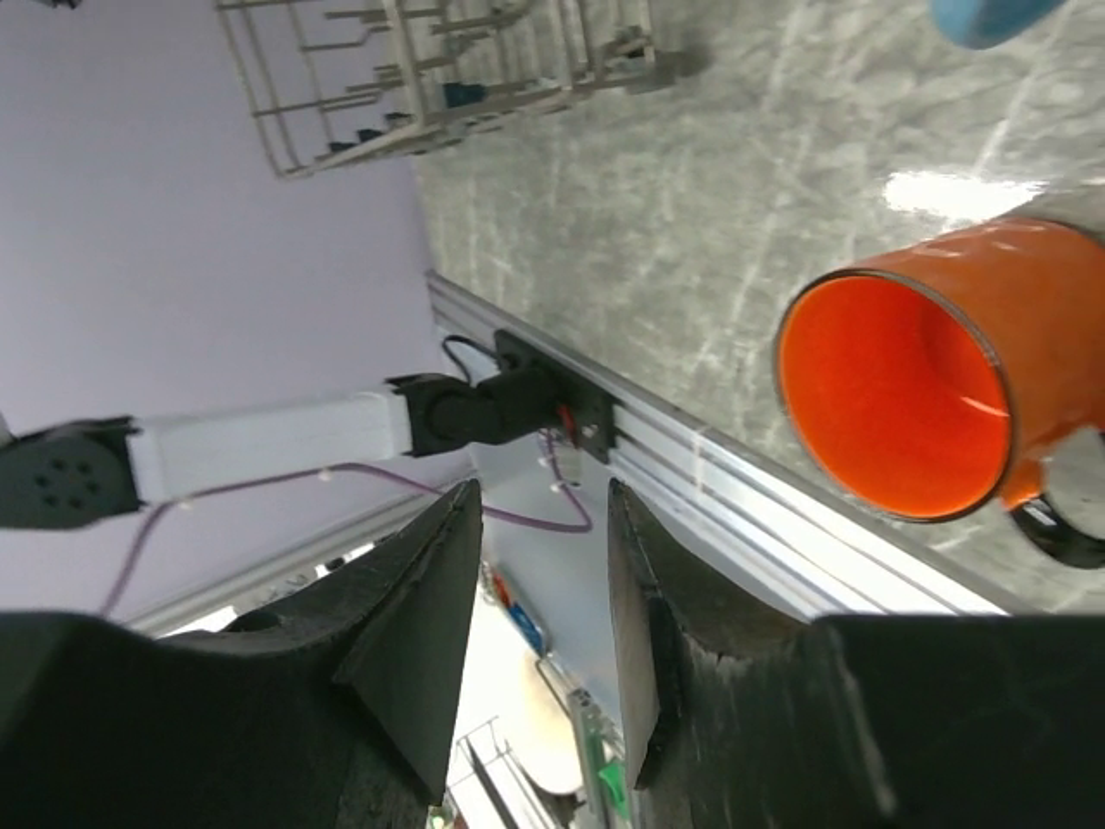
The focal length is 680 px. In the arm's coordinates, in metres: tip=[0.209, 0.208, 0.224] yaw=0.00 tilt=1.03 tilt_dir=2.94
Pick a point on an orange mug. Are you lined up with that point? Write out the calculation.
Orange mug: at (938, 363)
Where the gripper would land if lowered vertically: (1080, 257)
Offset right in the image ≈ -0.023 m
Offset up in the image ≈ -0.054 m
Image right, in the arm's axes = (cos(yaw), sin(yaw)) = (cos(0.00), sin(0.00)) = (1.000, 0.000)
Image up, in the arm's axes = (-sin(yaw), cos(yaw)) = (0.000, 1.000)
Move = offset right · image right + offset up · image up = -0.023 · (1.000, 0.000) + (-0.054) · (0.000, 1.000) = (-0.023, -0.054) m
Target = tip + move = (0.209, 0.208) + (-0.023, -0.054) = (0.186, 0.154) m
Length of the move = √((-0.023)² + (-0.054)²) = 0.059 m
Lined up (within 0.02 m)? 0.059 ≥ 0.02, so no
